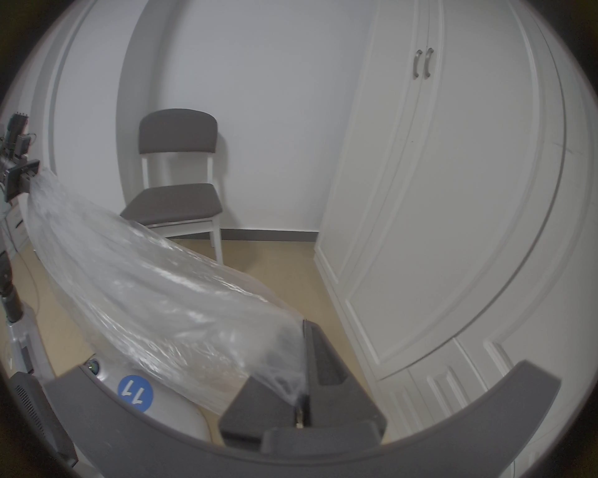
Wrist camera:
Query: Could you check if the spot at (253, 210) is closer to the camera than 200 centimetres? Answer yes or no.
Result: yes
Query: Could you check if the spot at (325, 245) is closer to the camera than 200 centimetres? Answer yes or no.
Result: yes
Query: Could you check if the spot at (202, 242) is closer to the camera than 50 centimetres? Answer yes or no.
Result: no
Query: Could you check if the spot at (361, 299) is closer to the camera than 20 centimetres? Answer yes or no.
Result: no
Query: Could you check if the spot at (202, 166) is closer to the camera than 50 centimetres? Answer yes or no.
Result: no
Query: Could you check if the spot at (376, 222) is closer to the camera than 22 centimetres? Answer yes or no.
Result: no
